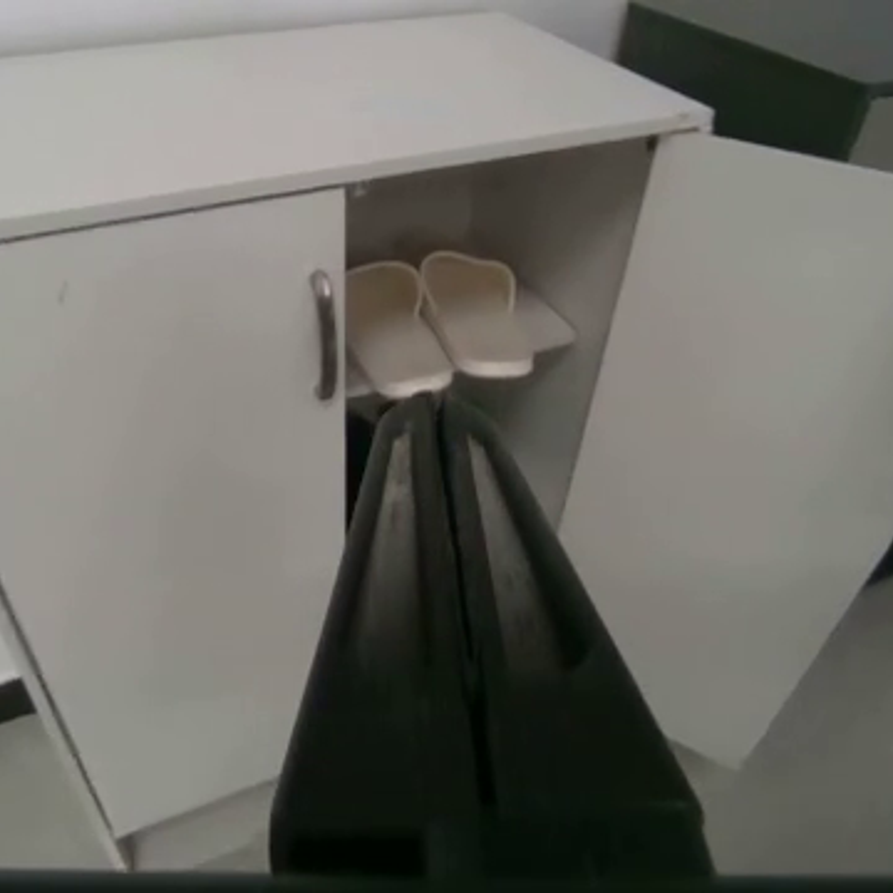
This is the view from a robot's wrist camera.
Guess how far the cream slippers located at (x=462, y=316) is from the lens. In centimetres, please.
The cream slippers located at (x=462, y=316) sits about 65.9 centimetres away.
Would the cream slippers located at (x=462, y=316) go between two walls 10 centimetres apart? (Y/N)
Y
